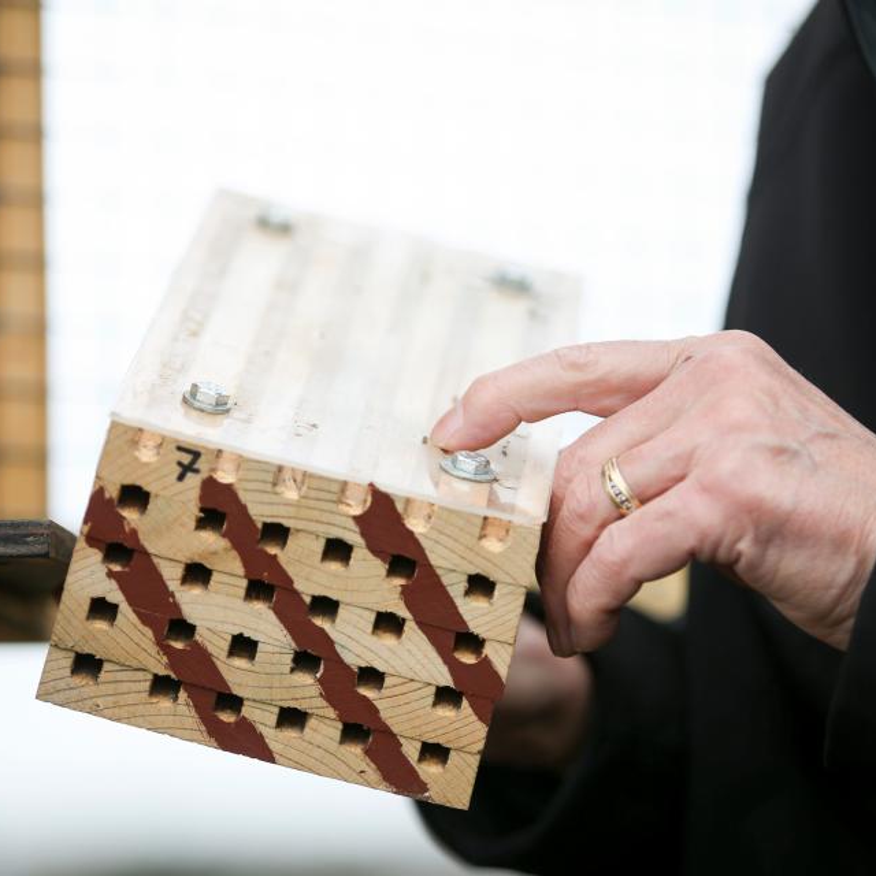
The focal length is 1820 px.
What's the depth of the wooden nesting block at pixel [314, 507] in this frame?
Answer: ~20.8 inches
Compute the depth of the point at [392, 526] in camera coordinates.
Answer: ~20.8 inches
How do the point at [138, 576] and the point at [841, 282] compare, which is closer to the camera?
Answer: the point at [138, 576]
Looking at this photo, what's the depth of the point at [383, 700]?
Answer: ~21.3 inches
